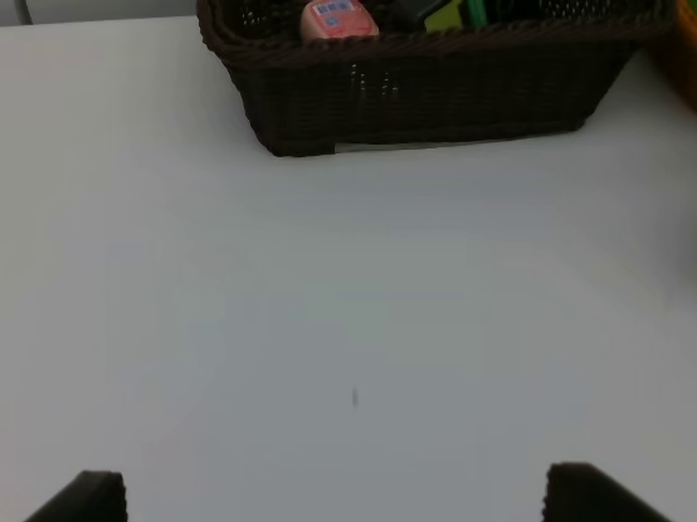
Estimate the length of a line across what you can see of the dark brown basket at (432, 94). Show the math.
Real size: about 25.5 cm
Edge pixels: (230, 78), (615, 78)
Apparent size = 615 - 230 = 385 px
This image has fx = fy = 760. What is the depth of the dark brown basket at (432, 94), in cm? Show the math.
Depth = focal length * real size / apparent size = 760 * 25.5 / 385 = 50.3 cm
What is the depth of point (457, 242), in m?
0.500
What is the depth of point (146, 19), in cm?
64.4
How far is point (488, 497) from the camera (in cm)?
39.7
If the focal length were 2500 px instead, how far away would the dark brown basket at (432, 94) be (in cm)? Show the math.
Depth = focal length * real size / apparent size = 2500 * 25.5 / 385 = 165.6 cm
